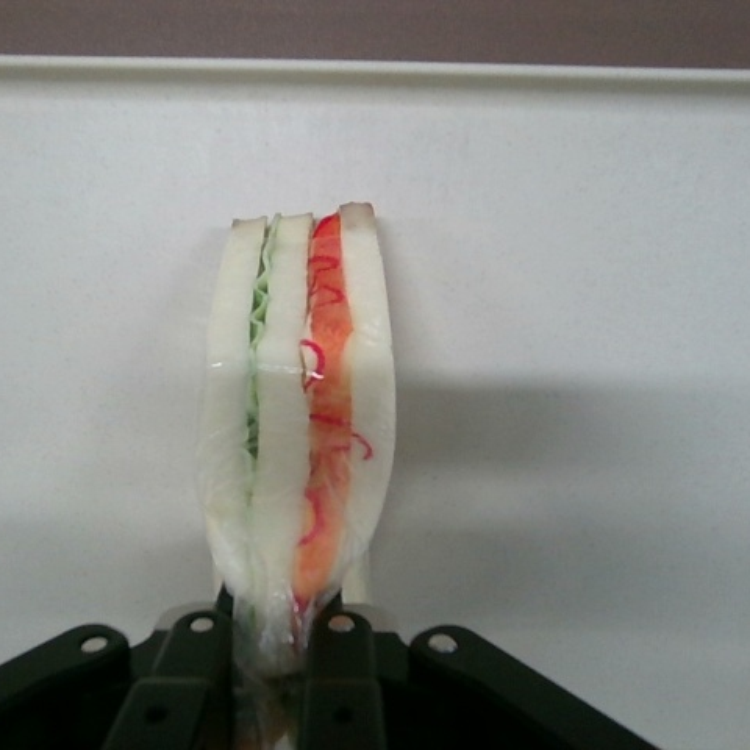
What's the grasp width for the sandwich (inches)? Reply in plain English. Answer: Edge to edge, the sandwich spans 1.8 inches.
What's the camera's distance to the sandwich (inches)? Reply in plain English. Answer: The sandwich lies at roughly 5.5 inches from the camera.
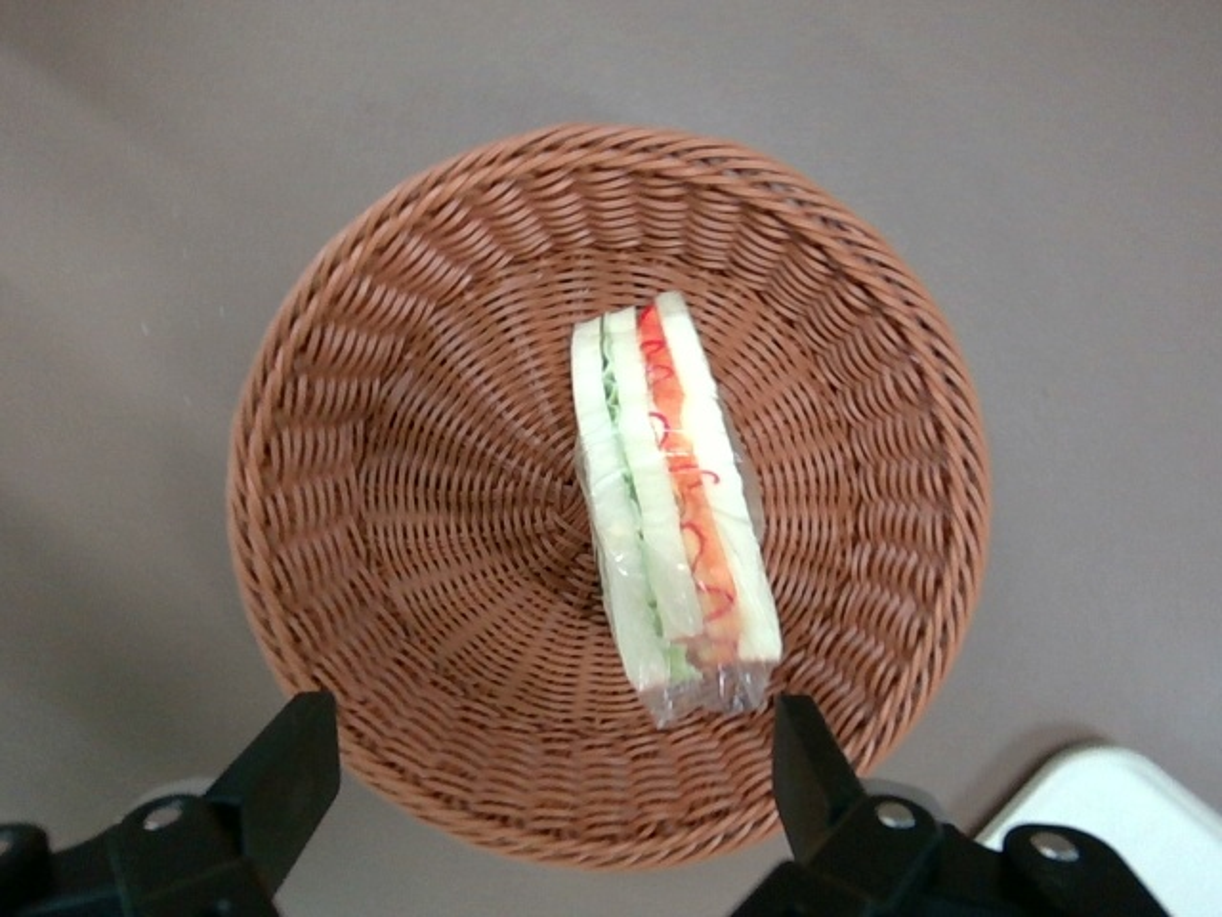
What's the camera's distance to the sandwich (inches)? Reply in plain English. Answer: The sandwich lies at roughly 9.1 inches from the camera.
